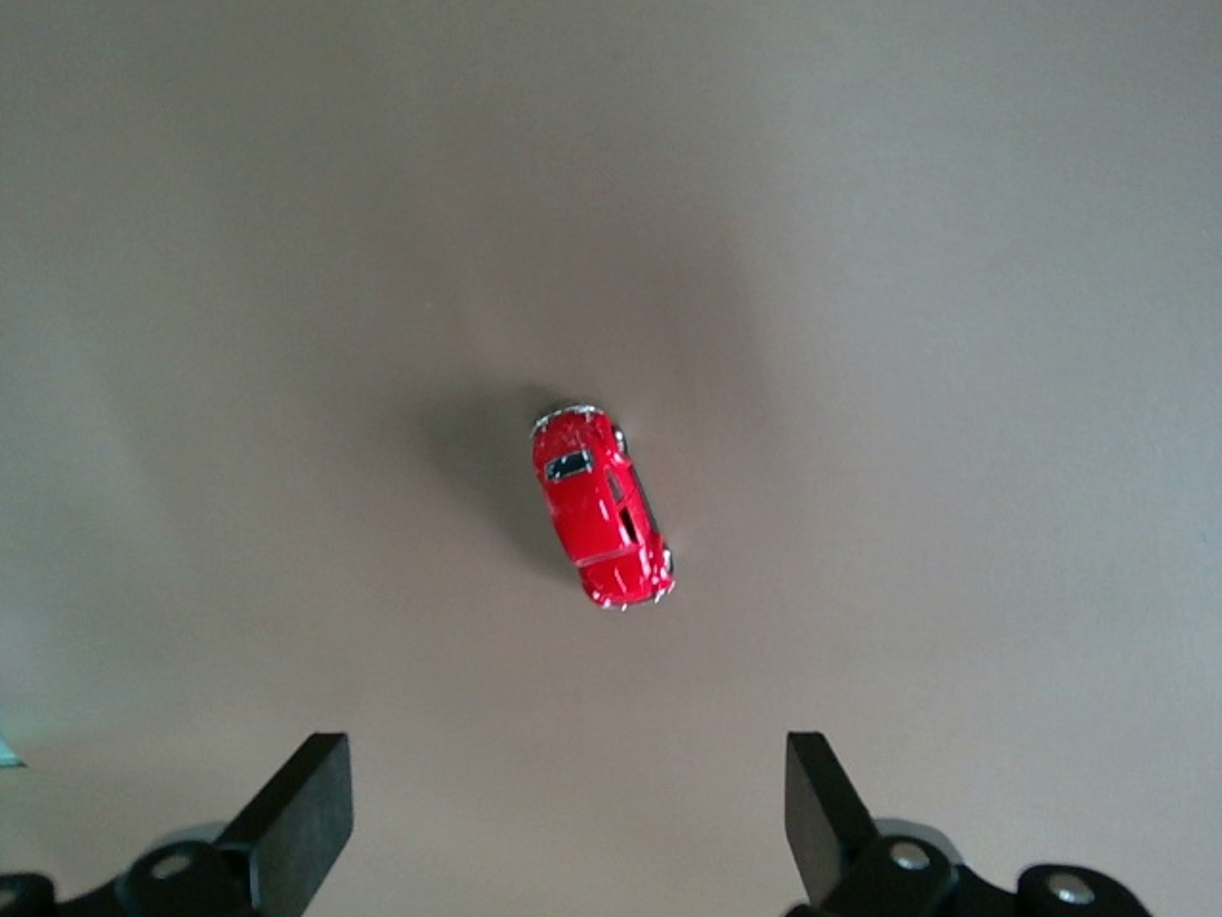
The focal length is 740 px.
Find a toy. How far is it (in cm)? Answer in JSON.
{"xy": [602, 507], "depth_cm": 35.0}
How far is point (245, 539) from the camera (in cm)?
44.2
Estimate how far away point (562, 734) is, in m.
0.445
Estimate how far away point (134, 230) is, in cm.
38.8
